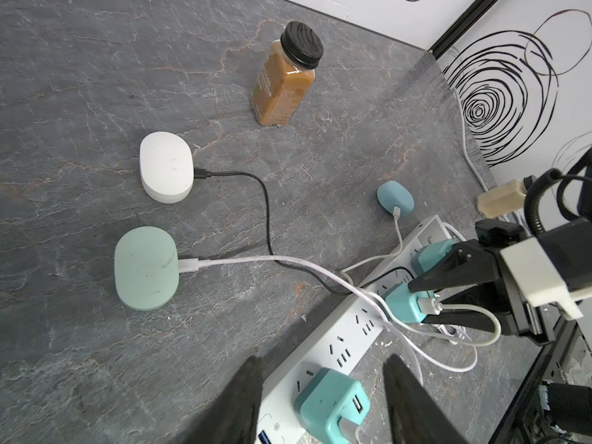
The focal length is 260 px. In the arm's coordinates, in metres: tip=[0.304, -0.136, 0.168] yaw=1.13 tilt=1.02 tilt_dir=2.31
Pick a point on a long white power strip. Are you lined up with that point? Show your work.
Long white power strip: pixel (338, 338)
Spot straight below the gripper: (222, 353)
Error right in the picture ≈ 0.101 m
Error up in the picture ≈ 0.011 m
Picture right, in the arm's axes = (cos(yaw), sin(yaw)) = (cos(1.13), sin(1.13)) = (0.427, 0.904)
Picture up, in the arm's axes = (-sin(yaw), cos(yaw)) = (-0.904, 0.427)
Move = error right × picture right + error up × picture up = 0.101 × (0.427, 0.904) + 0.011 × (-0.904, 0.427) = (0.033, 0.096) m
Target = tip + move = (0.304, -0.136) + (0.033, 0.096) = (0.337, -0.040) m
Length of the move = √(0.033² + 0.096²) = 0.102 m
Lined up (within 0.02 m)? 0.102 ≥ 0.02, so no
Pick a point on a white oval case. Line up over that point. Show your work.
White oval case: pixel (166, 165)
Spot straight below the gripper: (222, 353)
Error right in the picture ≈ -0.075 m
Error up in the picture ≈ 0.137 m
Picture right, in the arm's axes = (cos(yaw), sin(yaw)) = (cos(1.13), sin(1.13)) = (0.427, 0.904)
Picture up, in the arm's axes = (-sin(yaw), cos(yaw)) = (-0.904, 0.427)
Move = error right × picture right + error up × picture up = -0.075 × (0.427, 0.904) + 0.137 × (-0.904, 0.427) = (-0.156, -0.009) m
Target = tip + move = (0.304, -0.136) + (-0.156, -0.009) = (0.148, -0.145) m
Length of the move = √((-0.156)² + (-0.009)²) = 0.156 m
Lined up to begin with (within 0.02 m)? 0.156 ≥ 0.02, so no
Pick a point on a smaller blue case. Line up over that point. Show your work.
Smaller blue case: pixel (394, 197)
Spot straight below the gripper: (222, 353)
Error right in the picture ≈ 0.214 m
Error up in the picture ≈ 0.193 m
Picture right, in the arm's axes = (cos(yaw), sin(yaw)) = (cos(1.13), sin(1.13)) = (0.427, 0.904)
Picture up, in the arm's axes = (-sin(yaw), cos(yaw)) = (-0.904, 0.427)
Move = error right × picture right + error up × picture up = 0.214 × (0.427, 0.904) + 0.193 × (-0.904, 0.427) = (-0.083, 0.276) m
Target = tip + move = (0.304, -0.136) + (-0.083, 0.276) = (0.221, 0.140) m
Length of the move = √((-0.083)² + 0.276²) = 0.288 m
Lined up to begin with (within 0.02 m)? 0.288 ≥ 0.02, so no
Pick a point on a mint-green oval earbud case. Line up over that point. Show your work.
Mint-green oval earbud case: pixel (145, 267)
Spot straight below the gripper: (222, 353)
Error right in the picture ≈ -0.070 m
Error up in the picture ≈ 0.055 m
Picture right, in the arm's axes = (cos(yaw), sin(yaw)) = (cos(1.13), sin(1.13)) = (0.427, 0.904)
Picture up, in the arm's axes = (-sin(yaw), cos(yaw)) = (-0.904, 0.427)
Move = error right × picture right + error up × picture up = -0.070 × (0.427, 0.904) + 0.055 × (-0.904, 0.427) = (-0.080, -0.040) m
Target = tip + move = (0.304, -0.136) + (-0.080, -0.040) = (0.224, -0.176) m
Length of the move = √((-0.080)² + (-0.040)²) = 0.089 m
Lined up to begin with (within 0.02 m)? 0.089 ≥ 0.02, so no
